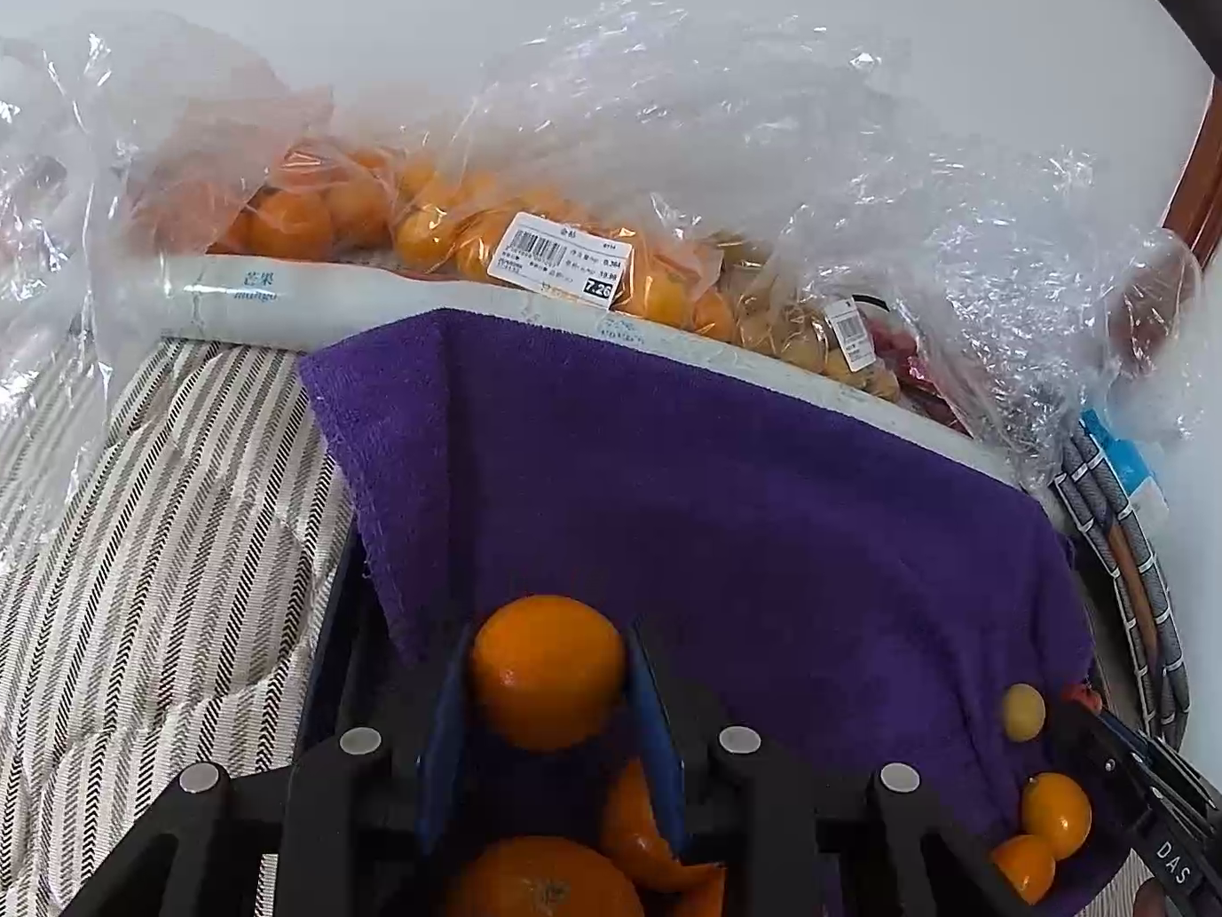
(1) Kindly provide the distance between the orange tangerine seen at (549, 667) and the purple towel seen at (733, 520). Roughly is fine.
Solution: Straight line: 0.11 metres.
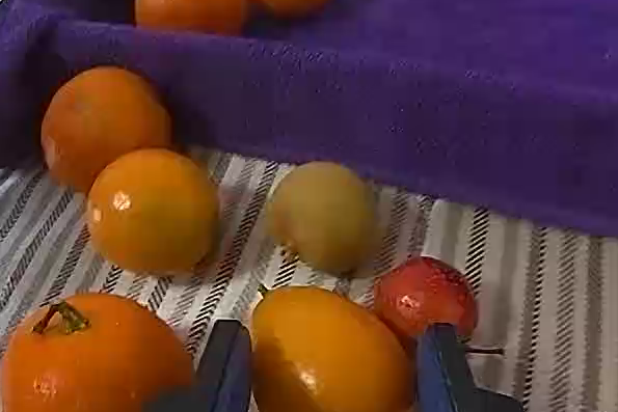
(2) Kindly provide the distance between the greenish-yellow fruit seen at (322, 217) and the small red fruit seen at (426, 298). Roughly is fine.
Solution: Straight line: 0.03 metres.
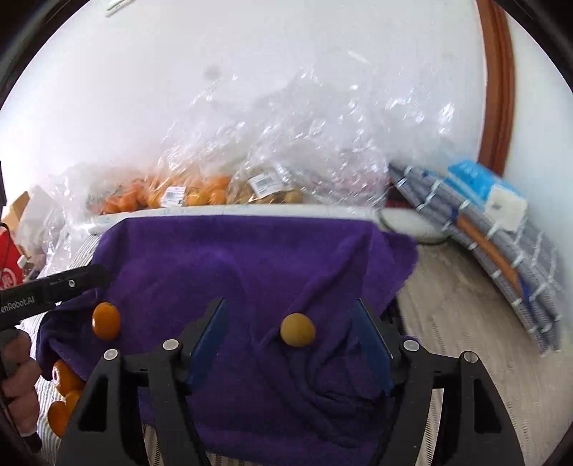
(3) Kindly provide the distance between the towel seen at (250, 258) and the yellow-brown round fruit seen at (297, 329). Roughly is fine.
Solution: Straight line: 0.10 metres.
